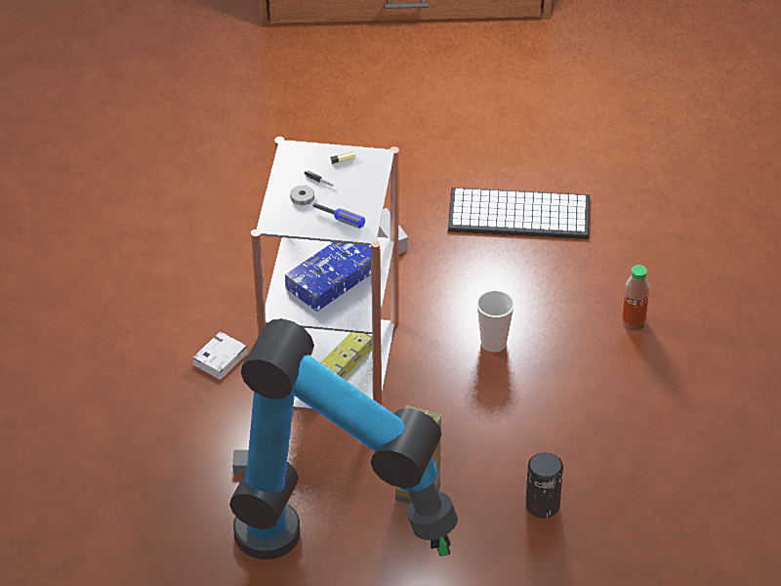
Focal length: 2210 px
Input: Next, the distance between the can at pixel (544, 484) and the screwdriver at pixel (344, 216). [meters] Roughly is fine.
Output: 0.6
Input: Give me the depth of pixel (217, 359). [meters] Roughly is fine.
Output: 4.5
Input: what depth is the can at pixel (544, 484) at
[meters] Roughly is fine.
Output: 4.1
Input: What distance is the screwdriver at pixel (344, 216) from the camera at in meters? Roughly is fine.
Output: 4.1
Input: Checking: how far is pixel (405, 248) from my camera right now in meters? Roughly is fine.
Output: 4.7
